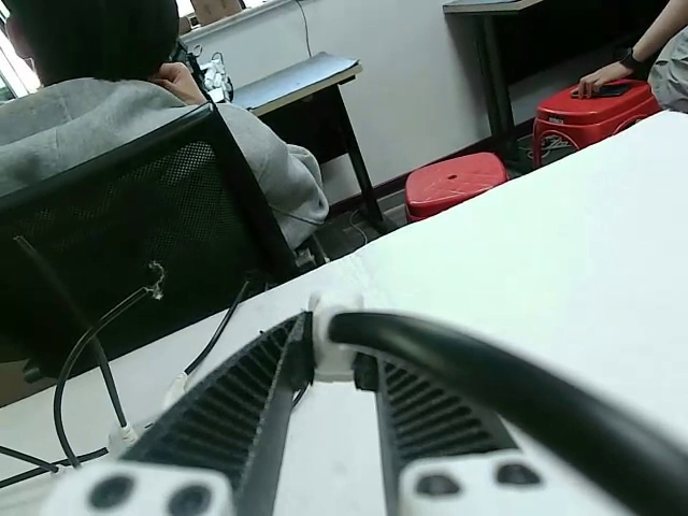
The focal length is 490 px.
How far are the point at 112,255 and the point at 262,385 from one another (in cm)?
52.6

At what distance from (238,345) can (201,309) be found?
0.229 metres

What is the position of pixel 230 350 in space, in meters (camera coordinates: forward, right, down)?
(0.422, -0.093, 0.087)

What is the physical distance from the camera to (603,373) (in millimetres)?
283

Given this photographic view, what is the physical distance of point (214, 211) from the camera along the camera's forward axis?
0.595 metres

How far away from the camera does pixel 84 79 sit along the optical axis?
1.823 ft

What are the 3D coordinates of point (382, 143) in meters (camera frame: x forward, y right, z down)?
(1.711, 0.154, -0.376)

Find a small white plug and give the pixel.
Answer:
(337, 311)

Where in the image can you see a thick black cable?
[506, 383]

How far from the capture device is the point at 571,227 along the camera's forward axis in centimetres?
40.5

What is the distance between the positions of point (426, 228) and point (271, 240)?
0.788 feet

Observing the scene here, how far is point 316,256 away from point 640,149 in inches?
16.80

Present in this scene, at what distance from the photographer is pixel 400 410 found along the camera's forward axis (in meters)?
0.094

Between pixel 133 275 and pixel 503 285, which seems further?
pixel 133 275

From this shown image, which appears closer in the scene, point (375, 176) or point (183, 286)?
point (183, 286)

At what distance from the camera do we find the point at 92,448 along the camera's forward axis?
37.8 cm

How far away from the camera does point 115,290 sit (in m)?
0.584

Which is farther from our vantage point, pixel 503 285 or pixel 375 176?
pixel 375 176

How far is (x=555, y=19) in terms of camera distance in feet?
5.205
